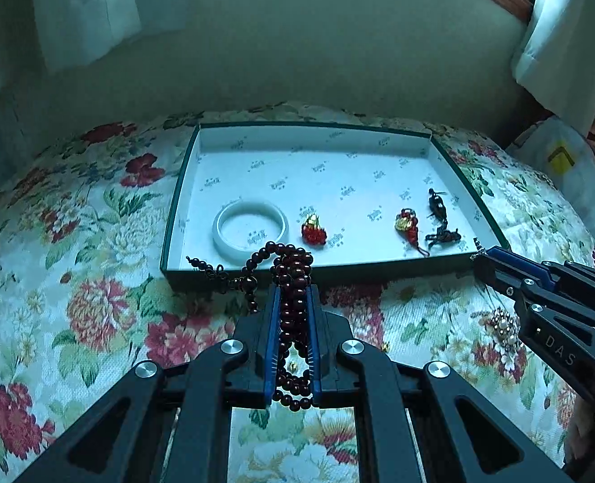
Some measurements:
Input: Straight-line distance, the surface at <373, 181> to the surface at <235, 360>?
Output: About 292 mm
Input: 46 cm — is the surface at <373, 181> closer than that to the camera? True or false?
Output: True
